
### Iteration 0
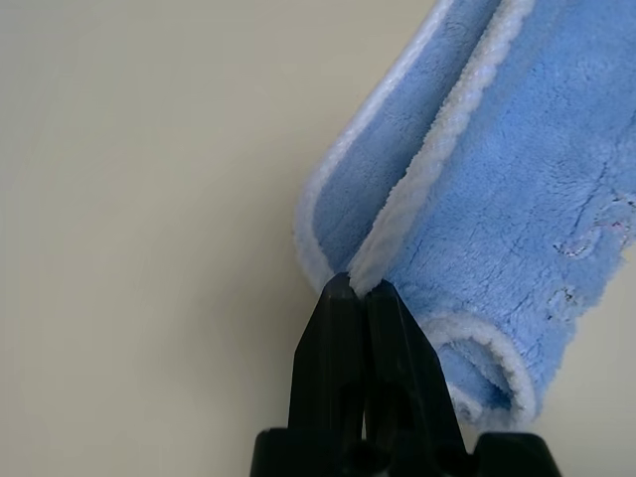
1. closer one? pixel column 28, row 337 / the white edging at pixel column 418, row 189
Of pixel column 28, row 337 and the white edging at pixel column 418, row 189, the one in front from the camera's view is the white edging at pixel column 418, row 189.

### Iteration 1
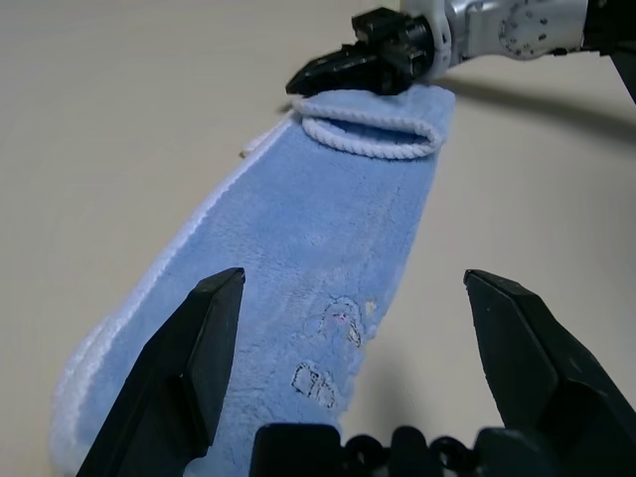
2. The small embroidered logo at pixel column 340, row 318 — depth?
Relative to the camera, the small embroidered logo at pixel column 340, row 318 sits at a depth of 17.9 cm.
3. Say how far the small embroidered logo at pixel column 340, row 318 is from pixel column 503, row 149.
The small embroidered logo at pixel column 340, row 318 and pixel column 503, row 149 are 20.9 cm apart.
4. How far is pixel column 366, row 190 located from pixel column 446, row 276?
The segment joining pixel column 366, row 190 and pixel column 446, row 276 has a length of 7.0 cm.
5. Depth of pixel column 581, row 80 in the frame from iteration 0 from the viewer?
From the lens, pixel column 581, row 80 in the frame from iteration 0 is about 13.4 cm away.
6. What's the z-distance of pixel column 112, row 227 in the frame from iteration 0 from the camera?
Pixel column 112, row 227 in the frame from iteration 0 lies at roughly 20.0 cm from the camera.

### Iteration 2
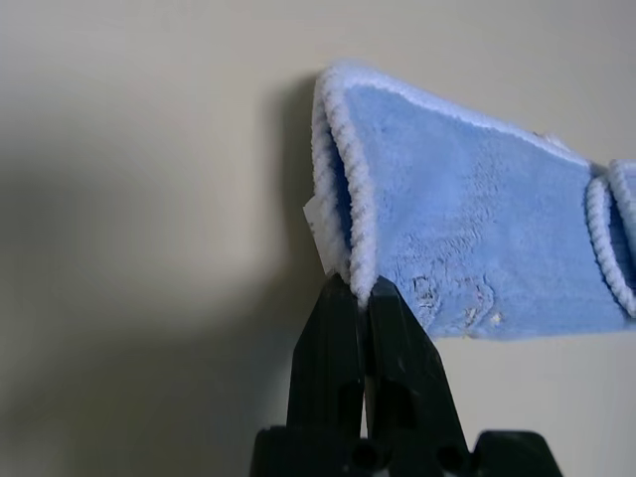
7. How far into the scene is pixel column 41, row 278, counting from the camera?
The camera is separated from pixel column 41, row 278 by 10.2 cm.
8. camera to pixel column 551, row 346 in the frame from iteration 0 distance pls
From where the picture was taken, pixel column 551, row 346 in the frame from iteration 0 is about 12.9 cm away.

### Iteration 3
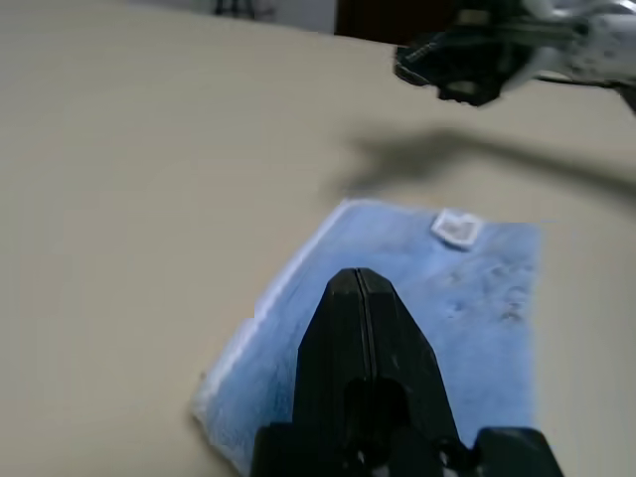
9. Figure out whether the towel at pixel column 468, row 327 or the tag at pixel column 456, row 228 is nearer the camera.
The nearer to the camera, of the tag at pixel column 456, row 228 and the towel at pixel column 468, row 327, is the towel.
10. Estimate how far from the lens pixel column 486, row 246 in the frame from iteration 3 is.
Judging by eye, pixel column 486, row 246 in the frame from iteration 3 is 23.2 cm from the camera.
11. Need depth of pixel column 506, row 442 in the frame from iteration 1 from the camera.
The estimated depth of pixel column 506, row 442 in the frame from iteration 1 from the camera is 6.1 cm.
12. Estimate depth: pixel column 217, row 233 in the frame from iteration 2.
Pixel column 217, row 233 in the frame from iteration 2 sits 12.9 cm from the camera.
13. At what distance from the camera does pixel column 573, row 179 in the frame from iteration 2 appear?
From the lens, pixel column 573, row 179 in the frame from iteration 2 is about 20.4 cm away.
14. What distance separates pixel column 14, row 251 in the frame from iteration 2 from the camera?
The estimated depth of pixel column 14, row 251 in the frame from iteration 2 from the camera is 9.9 cm.
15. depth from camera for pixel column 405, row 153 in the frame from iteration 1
From the lens, pixel column 405, row 153 in the frame from iteration 1 is about 26.3 cm away.
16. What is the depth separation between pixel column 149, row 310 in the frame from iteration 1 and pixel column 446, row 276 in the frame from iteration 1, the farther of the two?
The extra depth of pixel column 446, row 276 in the frame from iteration 1 over pixel column 149, row 310 in the frame from iteration 1 is 4.4 cm.
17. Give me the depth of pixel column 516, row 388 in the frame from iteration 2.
Pixel column 516, row 388 in the frame from iteration 2 has a depth from the camera of 20.4 cm.
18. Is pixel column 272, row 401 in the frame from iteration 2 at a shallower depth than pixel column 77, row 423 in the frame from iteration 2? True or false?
False.
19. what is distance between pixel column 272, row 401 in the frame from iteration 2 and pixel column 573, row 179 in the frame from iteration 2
Pixel column 272, row 401 in the frame from iteration 2 and pixel column 573, row 179 in the frame from iteration 2 are 18.6 cm apart.
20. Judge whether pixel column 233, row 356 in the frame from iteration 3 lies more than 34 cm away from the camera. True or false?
False.
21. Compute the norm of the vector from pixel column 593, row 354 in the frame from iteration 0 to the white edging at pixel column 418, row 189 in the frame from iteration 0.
Measured in 3D, the distance from pixel column 593, row 354 in the frame from iteration 0 to the white edging at pixel column 418, row 189 in the frame from iteration 0 is 10.0 cm.
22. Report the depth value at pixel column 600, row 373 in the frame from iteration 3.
The scene depth at pixel column 600, row 373 in the frame from iteration 3 is 18.4 cm.
